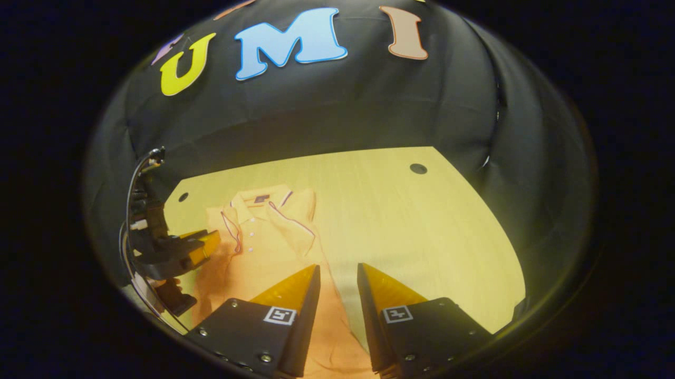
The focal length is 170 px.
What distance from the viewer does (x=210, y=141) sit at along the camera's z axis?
0.47 m

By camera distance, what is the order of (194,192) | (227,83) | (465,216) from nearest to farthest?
(465,216) < (227,83) < (194,192)

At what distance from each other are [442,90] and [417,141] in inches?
10.09

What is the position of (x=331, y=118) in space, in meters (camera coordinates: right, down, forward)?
(-0.022, -0.270, 0.488)

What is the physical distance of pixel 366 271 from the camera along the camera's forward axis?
0.13 m

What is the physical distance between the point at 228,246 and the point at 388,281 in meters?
0.32

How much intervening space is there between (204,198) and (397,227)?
568mm

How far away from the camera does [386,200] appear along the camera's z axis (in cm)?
36.9

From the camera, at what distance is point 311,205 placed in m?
0.37

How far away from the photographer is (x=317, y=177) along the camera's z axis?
1.540 feet

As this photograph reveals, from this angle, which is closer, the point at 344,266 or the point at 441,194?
the point at 344,266

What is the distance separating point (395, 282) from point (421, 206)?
27.7cm

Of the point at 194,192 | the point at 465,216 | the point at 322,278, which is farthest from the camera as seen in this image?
the point at 194,192

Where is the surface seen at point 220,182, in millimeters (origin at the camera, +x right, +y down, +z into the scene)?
(-413, -43, 490)

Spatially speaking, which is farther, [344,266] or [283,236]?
[283,236]

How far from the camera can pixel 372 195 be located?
1.272 ft

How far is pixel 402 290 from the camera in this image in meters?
0.09

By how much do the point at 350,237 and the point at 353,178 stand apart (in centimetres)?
20.9

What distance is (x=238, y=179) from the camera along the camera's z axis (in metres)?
0.50

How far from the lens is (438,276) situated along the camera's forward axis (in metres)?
0.21

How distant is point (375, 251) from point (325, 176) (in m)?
0.28

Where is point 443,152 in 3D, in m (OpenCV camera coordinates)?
(0.419, -0.185, 0.564)

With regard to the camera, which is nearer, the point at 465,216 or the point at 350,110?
the point at 465,216
